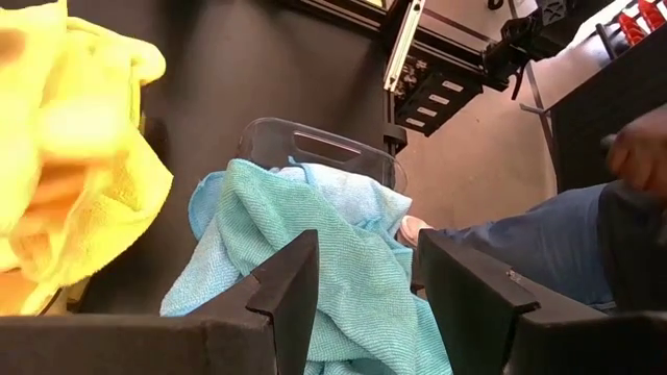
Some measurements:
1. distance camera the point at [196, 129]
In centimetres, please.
roughly 40.6 cm
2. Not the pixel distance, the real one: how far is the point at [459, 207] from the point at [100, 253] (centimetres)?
roughly 165.9 cm
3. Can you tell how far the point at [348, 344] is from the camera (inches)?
roughly 8.7 in
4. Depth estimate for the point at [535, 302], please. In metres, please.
roughly 0.061 m
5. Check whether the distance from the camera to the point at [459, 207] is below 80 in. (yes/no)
yes
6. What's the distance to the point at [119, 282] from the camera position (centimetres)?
roughly 31.3 cm
